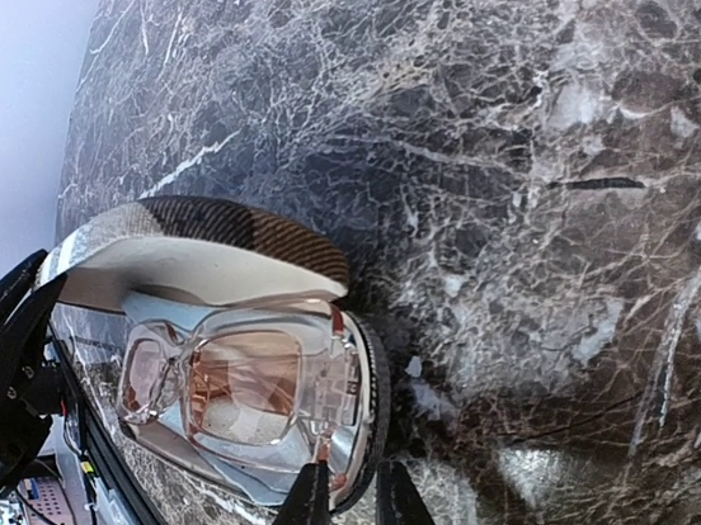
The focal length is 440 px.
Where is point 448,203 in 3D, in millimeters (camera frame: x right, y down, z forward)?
(25, -15, 107)

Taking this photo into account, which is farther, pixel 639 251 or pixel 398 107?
pixel 398 107

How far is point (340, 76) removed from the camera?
135mm

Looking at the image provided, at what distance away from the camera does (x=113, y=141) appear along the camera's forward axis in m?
0.33

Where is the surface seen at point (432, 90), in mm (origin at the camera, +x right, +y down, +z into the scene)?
(22, -47, 111)

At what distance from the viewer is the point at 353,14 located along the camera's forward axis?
132 millimetres

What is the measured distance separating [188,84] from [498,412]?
0.736 ft

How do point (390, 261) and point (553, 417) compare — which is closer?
point (553, 417)

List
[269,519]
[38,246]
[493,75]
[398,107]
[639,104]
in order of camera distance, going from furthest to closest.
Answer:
[38,246] > [269,519] > [398,107] > [493,75] > [639,104]

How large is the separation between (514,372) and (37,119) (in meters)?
0.72

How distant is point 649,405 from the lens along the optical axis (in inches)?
2.78

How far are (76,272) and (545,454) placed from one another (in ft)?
0.55

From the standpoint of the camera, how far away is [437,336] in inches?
4.25

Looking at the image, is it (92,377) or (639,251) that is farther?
(92,377)

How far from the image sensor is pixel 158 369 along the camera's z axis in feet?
0.49

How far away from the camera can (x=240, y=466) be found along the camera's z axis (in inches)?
4.78

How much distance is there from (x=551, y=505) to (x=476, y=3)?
5.06 inches

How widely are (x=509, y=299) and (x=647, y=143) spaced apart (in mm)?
47

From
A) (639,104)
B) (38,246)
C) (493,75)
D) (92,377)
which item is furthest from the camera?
(38,246)

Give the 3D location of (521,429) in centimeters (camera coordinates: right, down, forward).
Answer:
(3.9, 3.9, 9.0)

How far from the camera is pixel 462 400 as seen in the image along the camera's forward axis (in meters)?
0.10

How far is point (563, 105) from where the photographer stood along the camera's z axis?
0.281 ft

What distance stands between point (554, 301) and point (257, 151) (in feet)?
0.41
